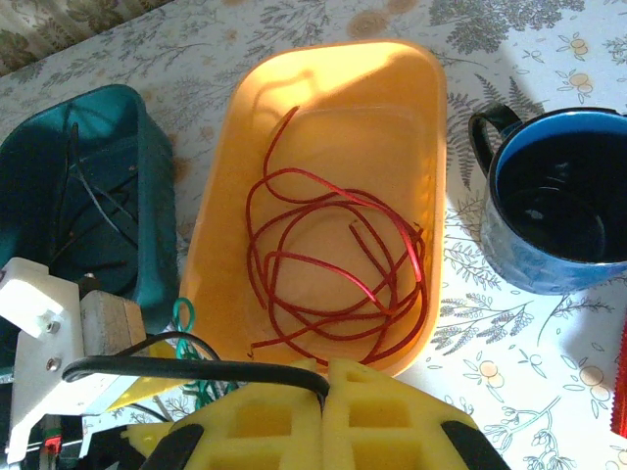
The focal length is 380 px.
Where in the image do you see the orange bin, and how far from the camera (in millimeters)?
[323,78], 330 millimeters

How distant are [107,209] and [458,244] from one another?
0.33 m

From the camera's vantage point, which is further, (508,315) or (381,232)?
(381,232)

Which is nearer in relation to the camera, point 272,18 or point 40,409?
point 40,409

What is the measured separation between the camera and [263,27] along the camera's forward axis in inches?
16.56

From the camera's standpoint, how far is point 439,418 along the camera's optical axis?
0.06 m

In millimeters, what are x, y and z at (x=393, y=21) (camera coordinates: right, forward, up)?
(76, 373, 210)

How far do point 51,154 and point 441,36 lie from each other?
403 millimetres

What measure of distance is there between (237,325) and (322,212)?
0.11 metres

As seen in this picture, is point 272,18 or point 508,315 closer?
point 508,315

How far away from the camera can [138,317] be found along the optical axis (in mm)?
183

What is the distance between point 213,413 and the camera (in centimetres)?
6.7

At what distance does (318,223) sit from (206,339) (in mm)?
124

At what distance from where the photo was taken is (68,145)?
393mm

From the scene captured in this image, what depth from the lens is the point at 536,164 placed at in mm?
243

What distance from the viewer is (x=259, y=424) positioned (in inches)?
2.85

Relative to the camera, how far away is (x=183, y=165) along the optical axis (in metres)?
0.38

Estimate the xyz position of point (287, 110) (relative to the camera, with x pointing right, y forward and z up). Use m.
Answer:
(-0.026, 0.347, 0.113)

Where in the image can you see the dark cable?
(196,369)
